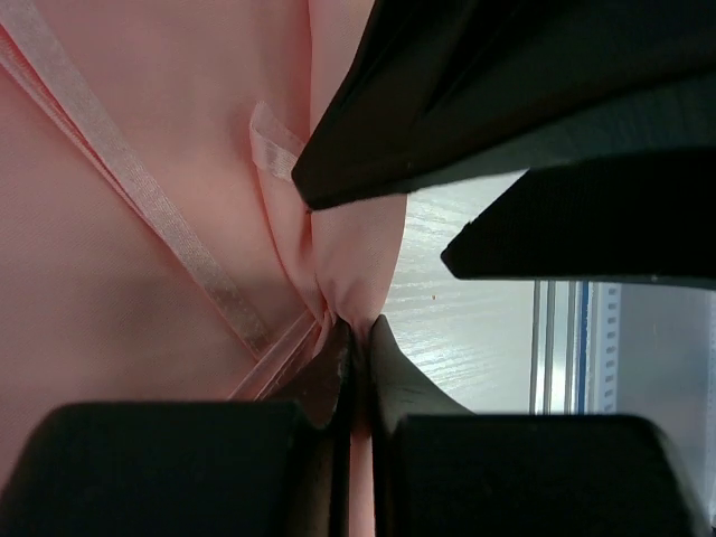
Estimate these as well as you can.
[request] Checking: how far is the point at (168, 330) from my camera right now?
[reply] approx. 0.117 meters
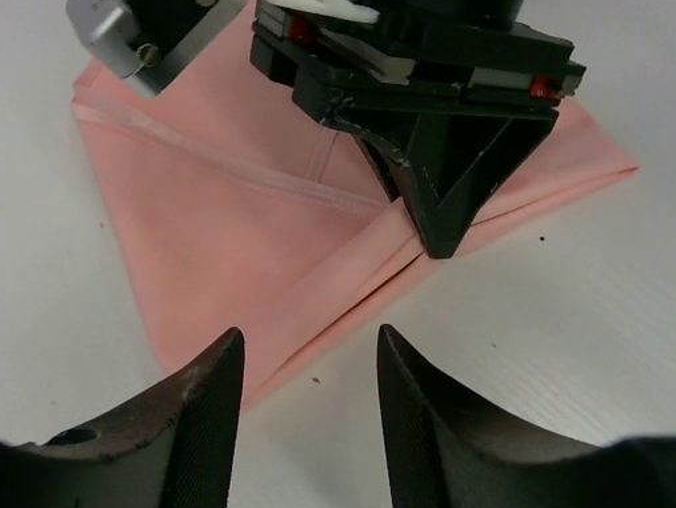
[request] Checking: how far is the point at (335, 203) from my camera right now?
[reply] approx. 0.276 meters
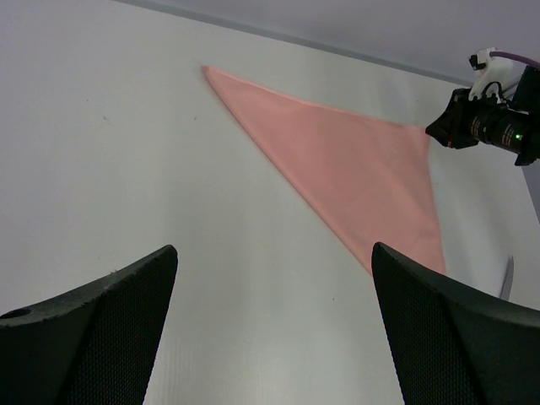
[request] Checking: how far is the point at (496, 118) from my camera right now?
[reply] approx. 0.491 meters
